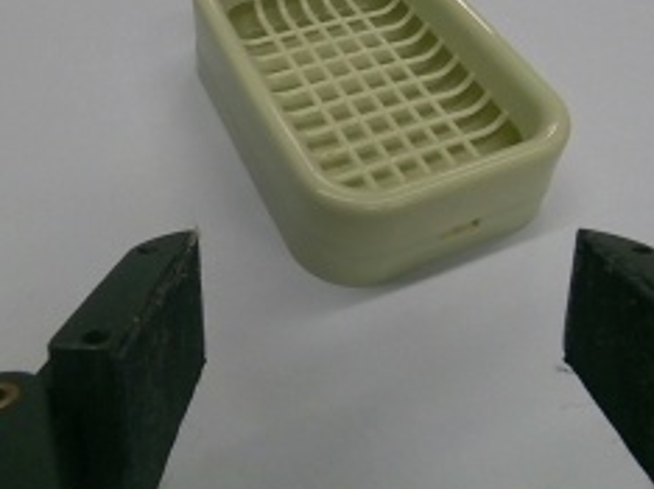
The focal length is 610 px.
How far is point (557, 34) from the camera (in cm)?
25.1
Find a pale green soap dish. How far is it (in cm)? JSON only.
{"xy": [398, 121], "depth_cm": 19.7}
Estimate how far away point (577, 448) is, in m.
0.15
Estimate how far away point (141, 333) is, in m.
0.07
